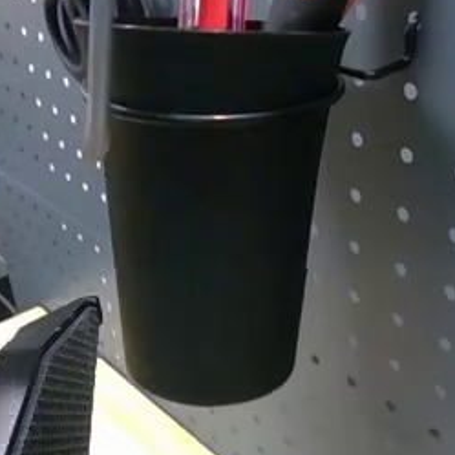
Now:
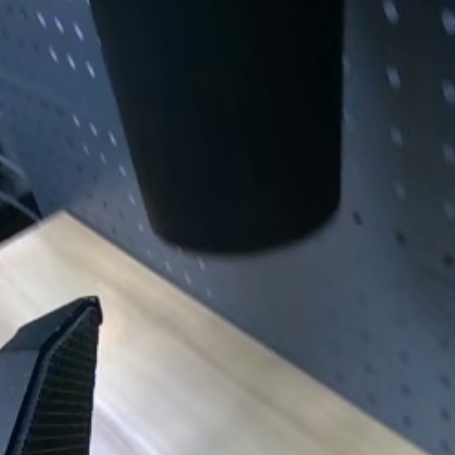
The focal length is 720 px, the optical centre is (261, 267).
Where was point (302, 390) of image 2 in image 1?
out of view
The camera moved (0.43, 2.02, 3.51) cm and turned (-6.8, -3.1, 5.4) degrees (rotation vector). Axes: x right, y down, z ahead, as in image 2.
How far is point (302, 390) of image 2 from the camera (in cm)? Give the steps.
In image 1: out of view, so can't triangulate
Estimated depth ≈ 42.2 cm
